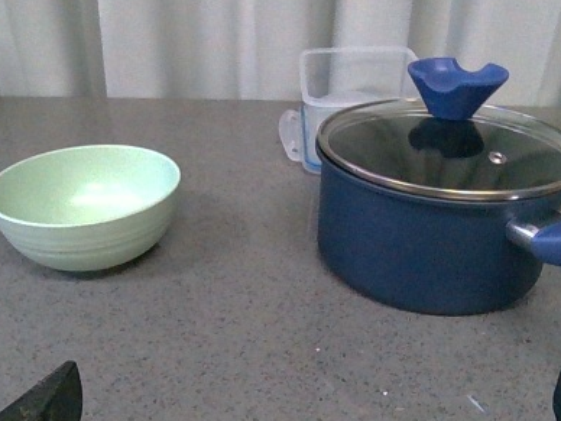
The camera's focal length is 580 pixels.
Suppose the long handle located at (558, 240) is slid to the left in the camera's view while the gripper stays still. Relative to the gripper, is the long handle located at (558, 240) moving toward it or away from it?
Options: away from it | toward it
toward it

A card covers exactly one half of the image, left or right. Which half must it be if the long handle located at (558, 240) is hidden?
Options: left | right
right

